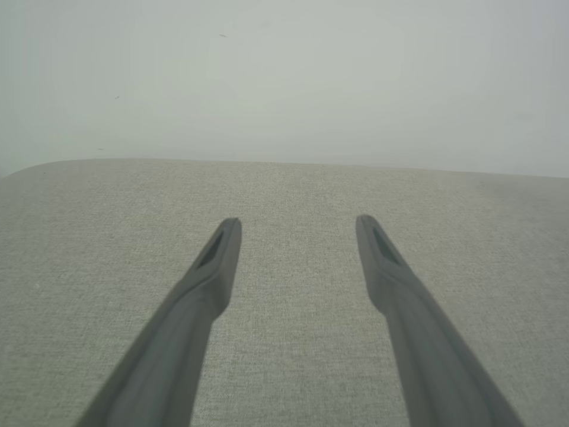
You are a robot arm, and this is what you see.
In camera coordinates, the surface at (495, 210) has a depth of 14.1 inches.
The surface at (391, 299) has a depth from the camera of 2.9 inches.
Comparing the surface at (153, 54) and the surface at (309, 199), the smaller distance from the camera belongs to the surface at (309, 199).
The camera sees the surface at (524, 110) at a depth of 23.0 inches.
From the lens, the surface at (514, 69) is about 21.1 inches away.
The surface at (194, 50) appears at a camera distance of 20.9 inches.
